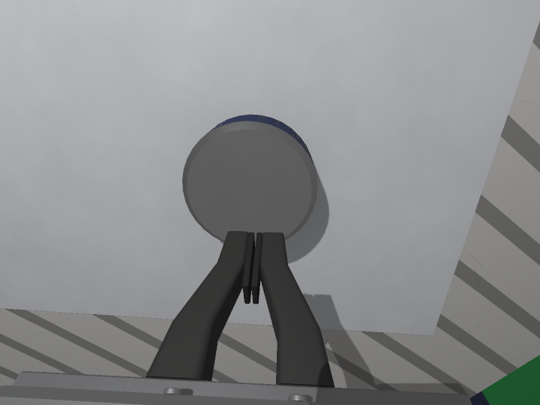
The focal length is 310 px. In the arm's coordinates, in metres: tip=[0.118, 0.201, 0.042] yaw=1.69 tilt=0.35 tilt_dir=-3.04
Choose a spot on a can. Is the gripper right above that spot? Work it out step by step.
Can: at (250, 178)
Going straight down, the gripper lands at: (263, 196)
Error right in the picture ≈ -0.008 m
Error up in the picture ≈ 0.011 m
Picture right, in the arm's axes = (cos(yaw), sin(yaw)) = (cos(1.69), sin(1.69)) = (-0.119, 0.993)
Picture up, in the arm's axes = (-sin(yaw), cos(yaw)) = (-0.993, -0.119)
Move = error right · picture right + error up · picture up = -0.008 · (-0.119, 0.993) + 0.011 · (-0.993, -0.119) = (-0.010, -0.009) m
Goal = tip + move = (0.118, 0.201) + (-0.010, -0.009) = (0.108, 0.192) m
Length of the move = √((-0.010)² + (-0.009)²) = 0.013 m
Lined up (within 0.02 m)? 0.013 < 0.02, so yes
